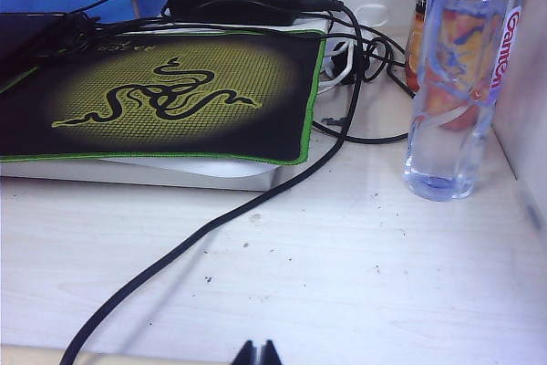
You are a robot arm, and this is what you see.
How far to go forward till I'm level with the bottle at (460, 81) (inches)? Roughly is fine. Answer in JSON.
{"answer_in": 8}
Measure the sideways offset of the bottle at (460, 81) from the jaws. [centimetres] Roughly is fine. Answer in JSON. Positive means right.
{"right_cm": 11}
